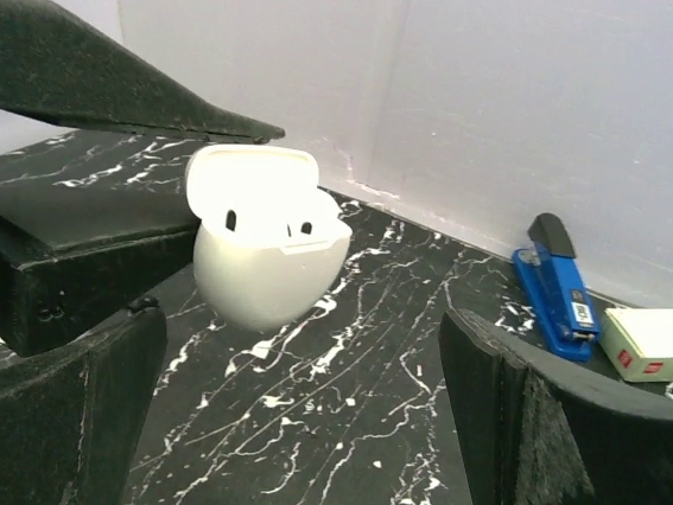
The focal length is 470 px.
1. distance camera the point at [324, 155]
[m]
0.596 metres
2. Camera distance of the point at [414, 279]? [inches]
18.0 inches
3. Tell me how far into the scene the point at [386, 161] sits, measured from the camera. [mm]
562 millimetres
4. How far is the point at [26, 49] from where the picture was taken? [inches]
3.3 inches
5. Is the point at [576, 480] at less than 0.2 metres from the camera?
yes
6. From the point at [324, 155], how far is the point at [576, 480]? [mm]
550 millimetres
